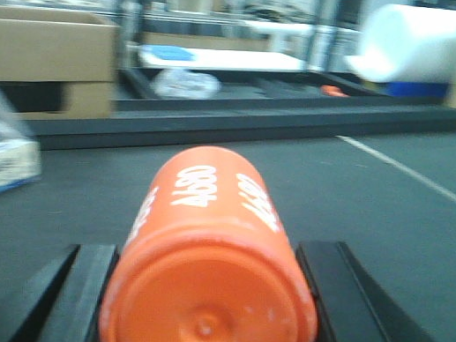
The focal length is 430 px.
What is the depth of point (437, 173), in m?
1.152
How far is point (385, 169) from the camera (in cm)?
114.2
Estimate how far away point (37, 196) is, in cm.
82.9
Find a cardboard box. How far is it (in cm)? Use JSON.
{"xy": [18, 43], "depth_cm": 92.5}
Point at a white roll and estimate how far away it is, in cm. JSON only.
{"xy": [408, 43], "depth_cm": 162.0}
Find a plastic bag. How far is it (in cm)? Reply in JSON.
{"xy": [179, 83], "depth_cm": 136.7}
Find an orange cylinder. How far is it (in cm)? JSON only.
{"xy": [208, 298], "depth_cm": 9.3}
